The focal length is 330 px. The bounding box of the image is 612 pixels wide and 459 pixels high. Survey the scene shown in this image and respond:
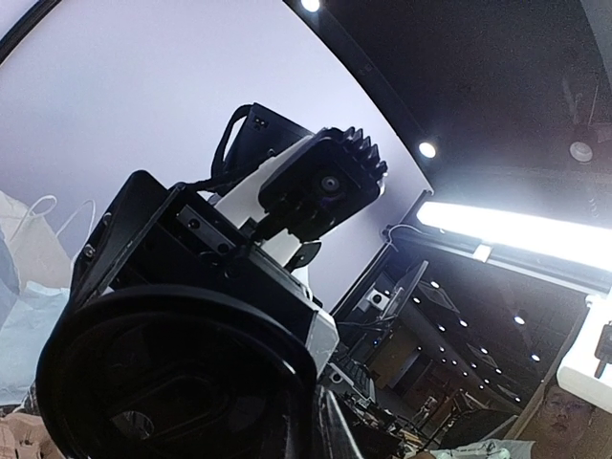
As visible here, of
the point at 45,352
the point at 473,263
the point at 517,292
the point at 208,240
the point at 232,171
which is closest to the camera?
the point at 45,352

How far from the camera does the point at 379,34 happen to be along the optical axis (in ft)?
7.511

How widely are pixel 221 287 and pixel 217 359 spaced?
67 millimetres

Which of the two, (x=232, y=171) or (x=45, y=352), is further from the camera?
(x=232, y=171)

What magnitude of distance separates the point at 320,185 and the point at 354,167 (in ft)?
0.057

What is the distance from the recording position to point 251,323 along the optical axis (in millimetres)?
86

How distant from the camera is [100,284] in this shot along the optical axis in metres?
0.102

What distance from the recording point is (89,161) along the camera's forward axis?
57.0cm

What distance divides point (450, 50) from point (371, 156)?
244.4 centimetres

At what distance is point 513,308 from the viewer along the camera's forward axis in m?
3.451

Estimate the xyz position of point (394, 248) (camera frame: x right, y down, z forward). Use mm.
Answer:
(258, 46, 851)

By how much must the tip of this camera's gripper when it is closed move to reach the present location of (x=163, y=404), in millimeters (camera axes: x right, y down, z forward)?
(-49, 6, 3)

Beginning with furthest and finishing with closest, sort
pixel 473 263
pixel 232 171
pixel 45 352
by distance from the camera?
pixel 473 263, pixel 232 171, pixel 45 352

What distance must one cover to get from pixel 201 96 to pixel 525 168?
2477 millimetres

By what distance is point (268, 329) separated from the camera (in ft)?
0.286

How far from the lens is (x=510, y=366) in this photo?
12.981 ft

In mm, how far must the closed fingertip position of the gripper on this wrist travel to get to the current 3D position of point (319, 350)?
65

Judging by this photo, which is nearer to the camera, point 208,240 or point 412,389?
point 208,240

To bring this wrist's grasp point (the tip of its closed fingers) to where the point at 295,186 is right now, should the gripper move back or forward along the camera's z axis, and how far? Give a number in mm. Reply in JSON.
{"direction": "forward", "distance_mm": 55}

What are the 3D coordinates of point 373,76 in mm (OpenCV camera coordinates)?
(647, -1315, 2547)

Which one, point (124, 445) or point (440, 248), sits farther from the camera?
point (440, 248)

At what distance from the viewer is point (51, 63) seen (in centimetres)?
49.9

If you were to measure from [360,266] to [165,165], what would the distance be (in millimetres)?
535

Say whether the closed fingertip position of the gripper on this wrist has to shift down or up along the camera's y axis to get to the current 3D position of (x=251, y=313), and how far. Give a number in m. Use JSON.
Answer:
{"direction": "up", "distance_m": 0.032}

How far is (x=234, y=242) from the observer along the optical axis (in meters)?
0.170

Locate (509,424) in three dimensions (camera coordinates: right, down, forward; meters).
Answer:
(1.663, 1.518, 1.895)

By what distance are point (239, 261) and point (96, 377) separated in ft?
0.286
